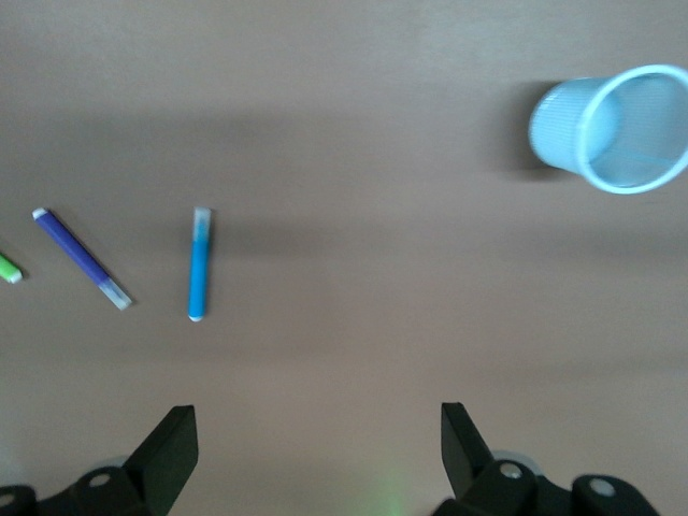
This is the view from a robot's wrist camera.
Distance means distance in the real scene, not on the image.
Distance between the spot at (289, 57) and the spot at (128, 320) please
Around 34.6 centimeters.

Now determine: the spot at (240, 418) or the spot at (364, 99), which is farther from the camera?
The spot at (240, 418).

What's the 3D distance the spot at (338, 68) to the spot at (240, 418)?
Around 43.6 centimeters.

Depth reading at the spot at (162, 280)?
Around 46.3 centimeters.

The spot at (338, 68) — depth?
Around 37.2 centimeters.

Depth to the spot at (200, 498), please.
Around 60.9 centimeters.

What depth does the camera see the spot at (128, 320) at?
Around 48.6 centimeters.

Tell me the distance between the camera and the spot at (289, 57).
Around 37.0 centimeters.

